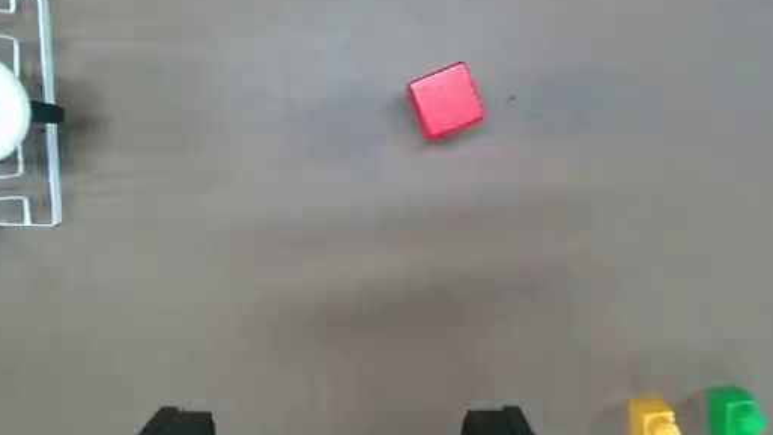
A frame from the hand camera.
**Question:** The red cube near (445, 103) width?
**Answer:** 2.1 in.

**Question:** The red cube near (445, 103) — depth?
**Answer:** 17.9 in.

